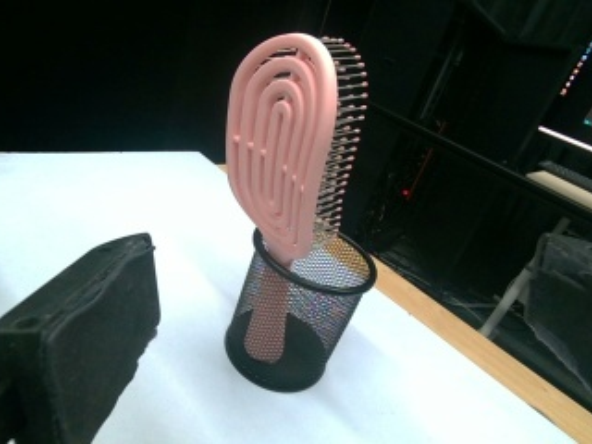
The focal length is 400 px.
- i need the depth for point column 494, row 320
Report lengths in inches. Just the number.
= 62.7
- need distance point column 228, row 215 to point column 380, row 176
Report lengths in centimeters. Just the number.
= 125.1
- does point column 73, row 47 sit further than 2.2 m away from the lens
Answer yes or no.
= No
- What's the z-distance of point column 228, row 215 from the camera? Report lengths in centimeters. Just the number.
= 49.1
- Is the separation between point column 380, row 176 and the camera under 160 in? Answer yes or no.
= Yes
